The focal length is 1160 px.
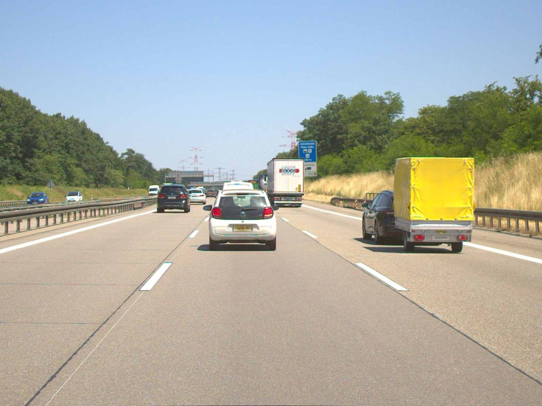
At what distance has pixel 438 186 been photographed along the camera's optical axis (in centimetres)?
2574

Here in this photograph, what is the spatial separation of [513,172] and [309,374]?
53.0 meters

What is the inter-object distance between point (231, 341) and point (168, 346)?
2.40ft

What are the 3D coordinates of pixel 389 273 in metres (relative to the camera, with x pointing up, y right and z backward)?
(-1.25, 2.12, -20.88)

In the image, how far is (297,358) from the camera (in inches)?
412

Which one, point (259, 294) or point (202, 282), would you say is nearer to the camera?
point (259, 294)

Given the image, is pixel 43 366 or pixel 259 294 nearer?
pixel 43 366

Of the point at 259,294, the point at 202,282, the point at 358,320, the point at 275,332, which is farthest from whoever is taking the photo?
the point at 202,282

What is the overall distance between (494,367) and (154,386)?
3009 mm

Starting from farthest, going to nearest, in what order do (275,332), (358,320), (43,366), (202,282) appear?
(202,282) → (358,320) → (275,332) → (43,366)

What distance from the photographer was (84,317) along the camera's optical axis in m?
13.6

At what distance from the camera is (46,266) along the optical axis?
2181 cm

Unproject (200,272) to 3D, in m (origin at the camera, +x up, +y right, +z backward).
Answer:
(-1.23, -1.26, -20.68)

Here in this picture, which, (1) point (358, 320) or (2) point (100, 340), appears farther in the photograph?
(1) point (358, 320)

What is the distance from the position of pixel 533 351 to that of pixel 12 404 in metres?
5.22

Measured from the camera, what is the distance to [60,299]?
51.5 feet

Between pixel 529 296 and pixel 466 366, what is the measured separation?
7027 millimetres

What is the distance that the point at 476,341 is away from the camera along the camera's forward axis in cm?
1164

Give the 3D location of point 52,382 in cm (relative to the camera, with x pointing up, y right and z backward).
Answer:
(-139, -171, -904)

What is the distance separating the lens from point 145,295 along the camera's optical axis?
16526 millimetres

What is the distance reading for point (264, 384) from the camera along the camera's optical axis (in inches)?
356

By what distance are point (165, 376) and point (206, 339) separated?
2.24 m

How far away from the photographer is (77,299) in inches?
618
